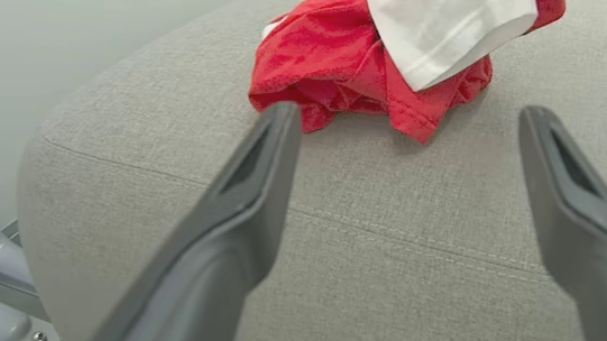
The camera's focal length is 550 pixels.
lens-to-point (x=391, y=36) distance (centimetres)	33.7
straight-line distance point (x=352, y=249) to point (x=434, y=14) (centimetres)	15.6
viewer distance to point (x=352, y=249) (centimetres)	35.6
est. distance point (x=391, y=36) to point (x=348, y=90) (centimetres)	5.7
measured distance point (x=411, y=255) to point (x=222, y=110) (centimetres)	19.4
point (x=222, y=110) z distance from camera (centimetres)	44.7
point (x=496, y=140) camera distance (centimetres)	37.0
